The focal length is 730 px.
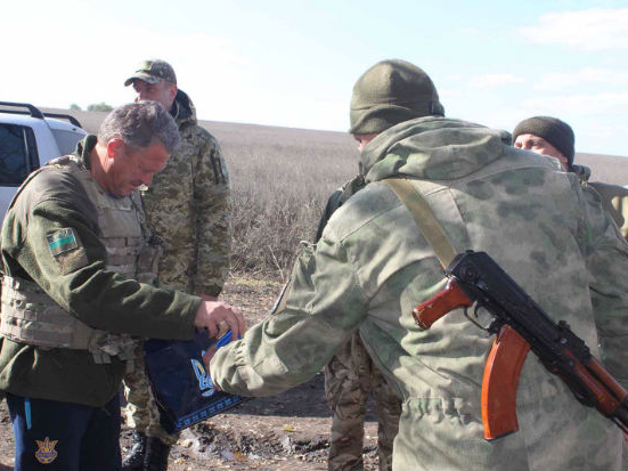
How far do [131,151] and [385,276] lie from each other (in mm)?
1240

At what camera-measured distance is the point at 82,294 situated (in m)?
2.36

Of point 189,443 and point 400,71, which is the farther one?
point 189,443

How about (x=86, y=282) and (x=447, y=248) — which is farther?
(x=86, y=282)

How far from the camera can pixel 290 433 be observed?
15.0 feet

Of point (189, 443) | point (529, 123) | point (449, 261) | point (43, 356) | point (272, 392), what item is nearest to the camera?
point (449, 261)

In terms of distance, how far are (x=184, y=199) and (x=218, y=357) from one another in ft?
7.05

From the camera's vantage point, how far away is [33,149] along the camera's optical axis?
557cm

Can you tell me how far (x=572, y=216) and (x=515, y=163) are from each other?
8.1 inches

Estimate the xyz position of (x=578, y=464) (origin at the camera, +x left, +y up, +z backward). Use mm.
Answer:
(-675, -584, -1857)

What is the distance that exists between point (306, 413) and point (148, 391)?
4.11 feet

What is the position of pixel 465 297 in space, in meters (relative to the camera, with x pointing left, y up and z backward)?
(-0.37, -0.15, -1.79)

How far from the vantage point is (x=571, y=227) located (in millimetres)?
1914

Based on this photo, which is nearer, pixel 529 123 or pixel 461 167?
pixel 461 167

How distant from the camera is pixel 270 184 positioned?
11.5 meters

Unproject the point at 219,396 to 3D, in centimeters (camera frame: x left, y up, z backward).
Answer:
(35, -60, -272)

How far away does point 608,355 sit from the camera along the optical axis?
84.9 inches

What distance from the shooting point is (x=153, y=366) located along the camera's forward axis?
276 centimetres

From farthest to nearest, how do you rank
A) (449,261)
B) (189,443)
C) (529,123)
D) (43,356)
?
(189,443) > (529,123) > (43,356) > (449,261)

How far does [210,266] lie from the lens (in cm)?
432

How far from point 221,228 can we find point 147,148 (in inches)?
67.0

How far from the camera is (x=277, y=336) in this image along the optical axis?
2034 mm

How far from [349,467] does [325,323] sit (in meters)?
1.97
